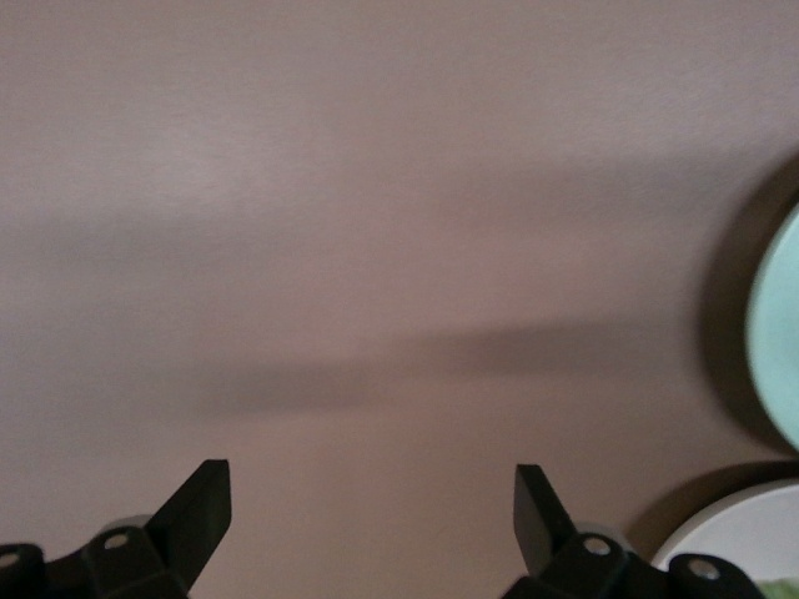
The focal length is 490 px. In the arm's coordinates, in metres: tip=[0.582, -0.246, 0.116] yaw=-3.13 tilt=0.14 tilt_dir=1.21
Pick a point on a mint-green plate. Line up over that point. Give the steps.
Mint-green plate: at (774, 330)
Spot straight below the gripper: (396, 367)
Offset right in the image ≈ 0.198 m
Offset up in the image ≈ 0.025 m
Image right, in the arm's axes = (cos(yaw), sin(yaw)) = (cos(-3.13), sin(-3.13)) = (-1.000, -0.012)
Image up, in the arm's axes = (-sin(yaw), cos(yaw)) = (0.012, -1.000)
Move = offset right · image right + offset up · image up = 0.198 · (-1.000, -0.012) + 0.025 · (0.012, -1.000) = (-0.198, -0.027) m
Target = tip + move = (0.582, -0.246) + (-0.198, -0.027) = (0.384, -0.273) m
Length of the move = √((-0.198)² + (-0.027)²) = 0.200 m
Already lined up (within 0.02 m)? 0.200 ≥ 0.02, so no
